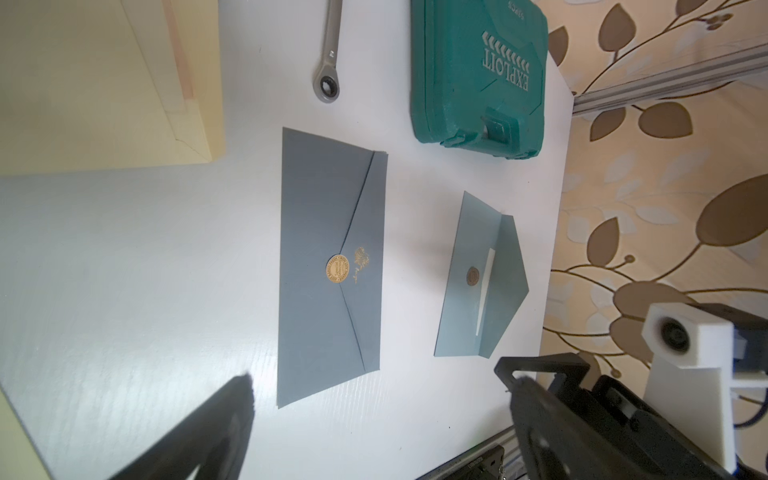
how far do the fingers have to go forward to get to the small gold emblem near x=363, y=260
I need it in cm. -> 17.4 cm
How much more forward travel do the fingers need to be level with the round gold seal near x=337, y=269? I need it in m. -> 0.155 m
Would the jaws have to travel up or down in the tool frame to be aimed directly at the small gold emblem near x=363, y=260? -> Down
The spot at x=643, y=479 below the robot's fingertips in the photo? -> Yes
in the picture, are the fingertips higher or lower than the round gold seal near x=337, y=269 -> Lower
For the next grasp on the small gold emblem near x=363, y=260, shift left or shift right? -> Left
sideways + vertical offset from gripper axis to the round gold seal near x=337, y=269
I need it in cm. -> 4.3 cm left and 5.2 cm down
